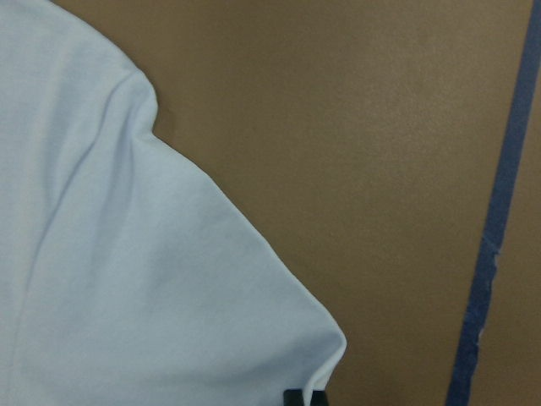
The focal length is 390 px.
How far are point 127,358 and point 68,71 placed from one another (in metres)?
0.155

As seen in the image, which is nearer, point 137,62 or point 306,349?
point 306,349

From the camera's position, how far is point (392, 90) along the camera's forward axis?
0.675ft

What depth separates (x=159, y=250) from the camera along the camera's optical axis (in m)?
0.192

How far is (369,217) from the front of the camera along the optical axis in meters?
0.194

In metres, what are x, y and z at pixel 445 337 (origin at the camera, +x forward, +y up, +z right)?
(0.182, -0.064, 0.081)

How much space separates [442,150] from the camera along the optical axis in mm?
199

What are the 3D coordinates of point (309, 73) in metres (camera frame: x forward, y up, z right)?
(0.209, 0.069, 0.020)

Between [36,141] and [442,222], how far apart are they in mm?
214

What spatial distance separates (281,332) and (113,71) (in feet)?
0.535

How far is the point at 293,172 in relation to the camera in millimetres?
200

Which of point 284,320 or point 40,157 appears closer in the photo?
point 284,320

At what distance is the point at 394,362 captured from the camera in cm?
18.1

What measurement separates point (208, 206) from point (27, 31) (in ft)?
0.483

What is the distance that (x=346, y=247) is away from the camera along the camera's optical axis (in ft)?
0.629

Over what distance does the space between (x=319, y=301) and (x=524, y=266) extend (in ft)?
0.327

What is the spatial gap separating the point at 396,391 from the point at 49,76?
24.0 cm

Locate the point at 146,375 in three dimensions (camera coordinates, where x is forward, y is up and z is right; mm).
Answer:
(184, -82, -59)

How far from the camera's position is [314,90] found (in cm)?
20.7

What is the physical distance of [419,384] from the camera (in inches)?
7.05

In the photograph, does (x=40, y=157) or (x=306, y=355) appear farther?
(x=40, y=157)
